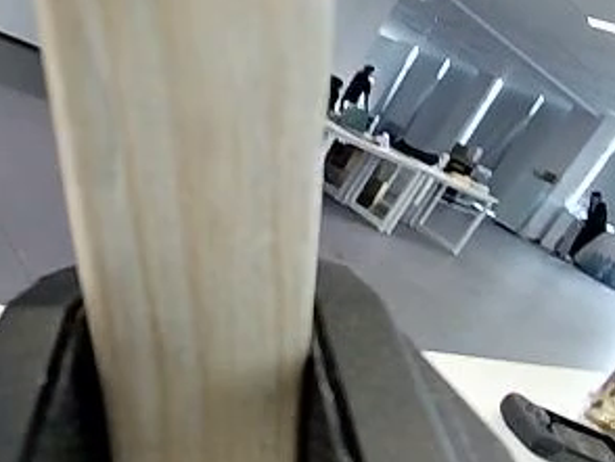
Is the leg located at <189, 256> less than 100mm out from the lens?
yes
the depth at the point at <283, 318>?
around 68mm
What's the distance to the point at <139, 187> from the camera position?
around 62mm
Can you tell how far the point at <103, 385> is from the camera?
around 70mm
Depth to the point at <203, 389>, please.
around 70mm
